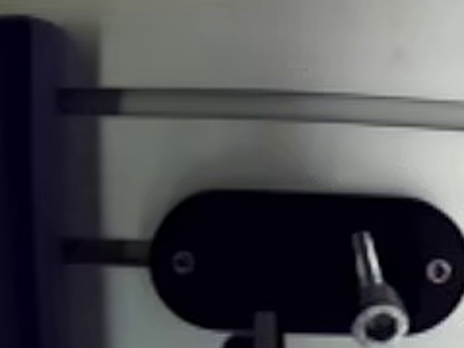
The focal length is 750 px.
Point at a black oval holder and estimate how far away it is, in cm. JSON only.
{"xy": [249, 255], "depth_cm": 23.4}
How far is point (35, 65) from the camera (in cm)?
20.7
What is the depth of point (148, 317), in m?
0.253
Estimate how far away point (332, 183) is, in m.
0.243
